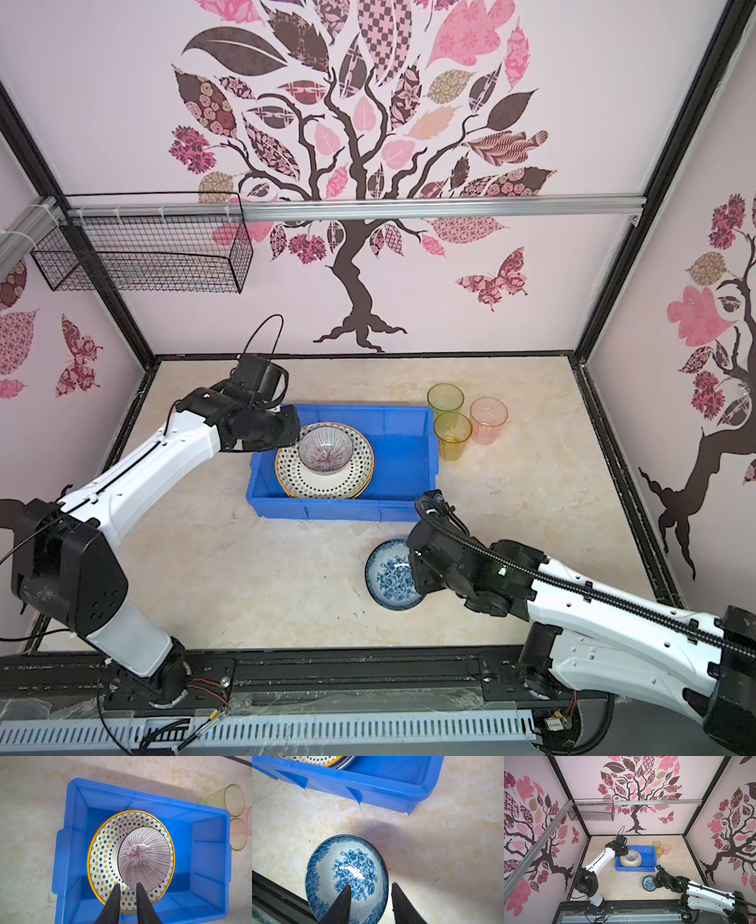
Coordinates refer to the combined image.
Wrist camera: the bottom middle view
Query: Where do I need to move, side to side and up and down, to be pointing at the plates at (344,765)?
Result: left: 46 mm and up: 112 mm
